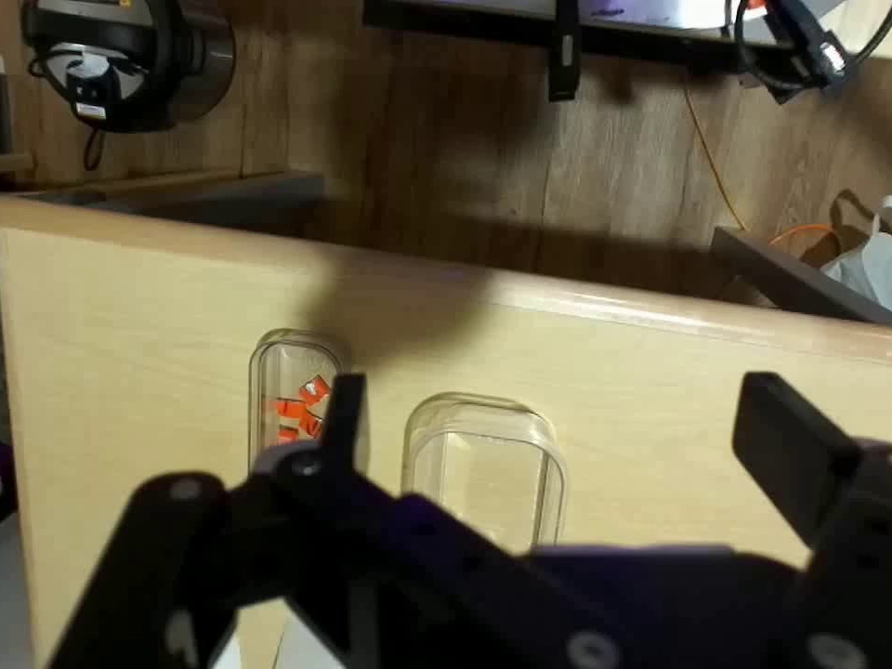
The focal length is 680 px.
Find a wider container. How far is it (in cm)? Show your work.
Position in the image: (485, 474)
Edges: (401, 458), (565, 482)
Size in the image = √((565 - 401)² + (482 - 458)²) = 166 px
True size ≈ 15.2 cm
Depth = focal length × true size / size in the image = 680 × 15.2 / 166 = 62.3 cm
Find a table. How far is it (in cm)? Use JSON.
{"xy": [137, 306], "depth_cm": 64.9}
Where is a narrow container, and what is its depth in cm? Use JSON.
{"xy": [288, 359], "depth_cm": 63.4}
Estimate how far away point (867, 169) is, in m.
1.185
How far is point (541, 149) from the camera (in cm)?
127.3
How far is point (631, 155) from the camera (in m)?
1.249
